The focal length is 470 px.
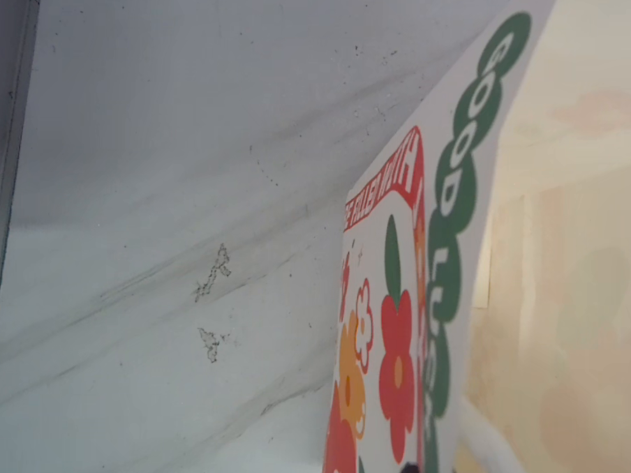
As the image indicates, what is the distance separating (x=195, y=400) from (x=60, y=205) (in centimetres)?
19.9

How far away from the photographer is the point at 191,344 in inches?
16.56

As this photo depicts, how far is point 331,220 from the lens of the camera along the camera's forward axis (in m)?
0.413

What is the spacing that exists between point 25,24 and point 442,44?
1.287 ft

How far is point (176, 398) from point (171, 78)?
261mm

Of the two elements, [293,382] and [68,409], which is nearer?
[293,382]

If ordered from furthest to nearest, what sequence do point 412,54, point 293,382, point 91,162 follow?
point 91,162 → point 412,54 → point 293,382

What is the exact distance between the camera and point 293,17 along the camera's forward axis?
458mm

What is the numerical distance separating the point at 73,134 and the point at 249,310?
22.1 centimetres

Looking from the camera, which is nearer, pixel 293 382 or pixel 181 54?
pixel 293 382

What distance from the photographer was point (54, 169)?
0.479m

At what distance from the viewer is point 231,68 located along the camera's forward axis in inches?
18.14

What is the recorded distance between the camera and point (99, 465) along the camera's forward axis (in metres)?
0.420

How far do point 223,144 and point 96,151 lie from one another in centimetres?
11.0

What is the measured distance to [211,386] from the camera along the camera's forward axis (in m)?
0.410

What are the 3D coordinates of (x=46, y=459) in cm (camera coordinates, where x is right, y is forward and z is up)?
(-19.7, 43.0, -16.0)

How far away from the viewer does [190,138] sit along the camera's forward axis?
456 millimetres

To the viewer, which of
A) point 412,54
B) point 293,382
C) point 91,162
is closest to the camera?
point 293,382

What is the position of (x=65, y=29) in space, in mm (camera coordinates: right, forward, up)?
(-222, 506, 181)

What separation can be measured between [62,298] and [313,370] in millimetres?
217

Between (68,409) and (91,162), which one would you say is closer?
(68,409)

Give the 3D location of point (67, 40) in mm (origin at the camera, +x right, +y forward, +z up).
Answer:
(-219, 503, 171)

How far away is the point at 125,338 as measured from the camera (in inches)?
17.10
